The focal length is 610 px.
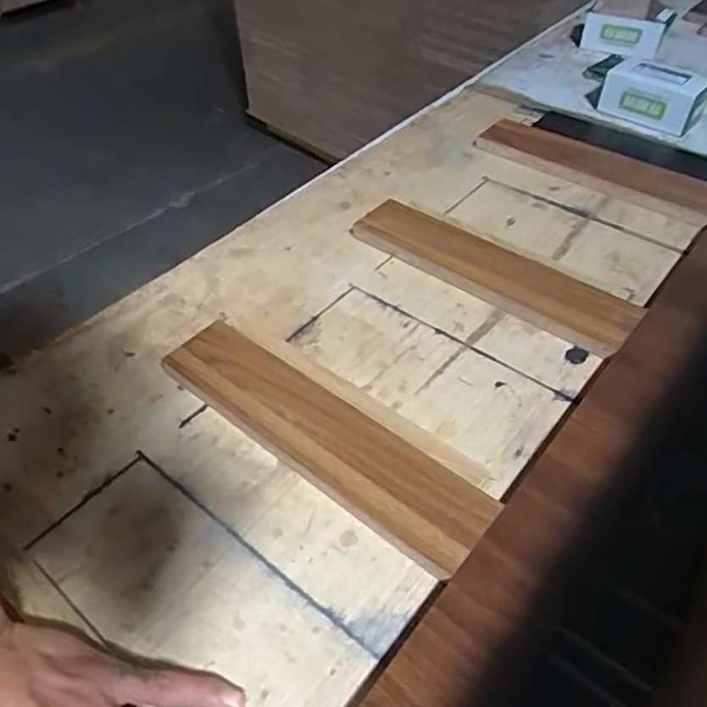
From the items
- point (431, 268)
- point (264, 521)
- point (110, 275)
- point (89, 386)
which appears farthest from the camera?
point (110, 275)

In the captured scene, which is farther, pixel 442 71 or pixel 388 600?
pixel 442 71

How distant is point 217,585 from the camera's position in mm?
364

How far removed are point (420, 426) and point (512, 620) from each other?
14.5 centimetres

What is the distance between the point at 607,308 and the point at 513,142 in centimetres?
29.7

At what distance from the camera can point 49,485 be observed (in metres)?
0.42

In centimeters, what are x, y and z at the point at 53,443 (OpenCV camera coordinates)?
(-21.8, 6.6, 44.0)

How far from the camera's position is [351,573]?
14.54 inches

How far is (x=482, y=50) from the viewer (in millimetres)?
1597

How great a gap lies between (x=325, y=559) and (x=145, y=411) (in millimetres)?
182

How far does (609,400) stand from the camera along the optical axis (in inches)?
17.53

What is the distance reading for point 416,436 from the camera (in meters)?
0.43

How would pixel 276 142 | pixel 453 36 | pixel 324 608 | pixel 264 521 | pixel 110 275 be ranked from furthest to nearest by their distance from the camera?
pixel 276 142 → pixel 110 275 → pixel 453 36 → pixel 264 521 → pixel 324 608

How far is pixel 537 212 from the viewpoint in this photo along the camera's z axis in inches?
25.54

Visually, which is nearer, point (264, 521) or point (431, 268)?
point (264, 521)

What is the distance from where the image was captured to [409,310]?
52.9cm

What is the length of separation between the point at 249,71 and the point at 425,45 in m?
0.83

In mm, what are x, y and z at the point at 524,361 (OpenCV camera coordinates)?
(138, 7, 490)

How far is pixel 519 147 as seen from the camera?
71.3cm

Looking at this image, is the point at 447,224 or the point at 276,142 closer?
the point at 447,224

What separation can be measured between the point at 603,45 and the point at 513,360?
686 millimetres

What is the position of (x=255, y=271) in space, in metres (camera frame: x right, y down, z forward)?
(-0.093, -0.077, 0.573)

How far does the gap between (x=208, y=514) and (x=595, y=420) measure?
0.898 feet
